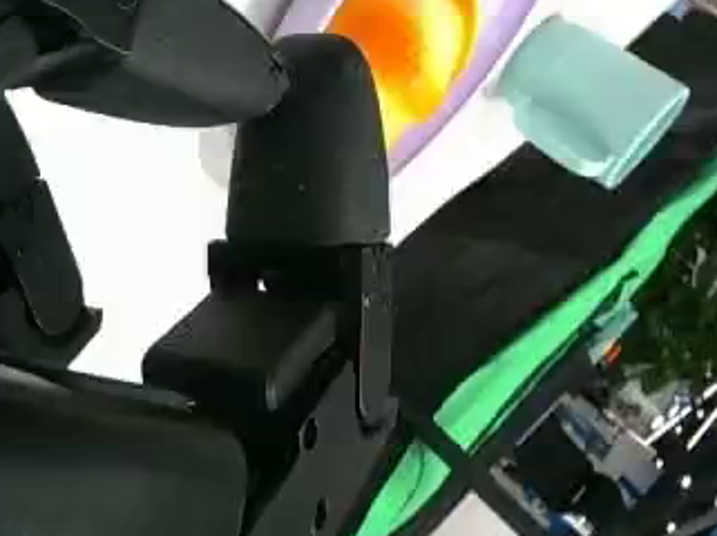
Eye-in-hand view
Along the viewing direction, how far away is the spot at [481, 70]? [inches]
17.9in
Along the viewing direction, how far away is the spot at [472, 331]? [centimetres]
99.4cm
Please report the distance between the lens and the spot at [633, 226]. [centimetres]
107.7cm
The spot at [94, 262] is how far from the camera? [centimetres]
33.4cm
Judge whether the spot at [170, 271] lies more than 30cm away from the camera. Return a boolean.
true
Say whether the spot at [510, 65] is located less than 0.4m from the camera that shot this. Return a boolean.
false
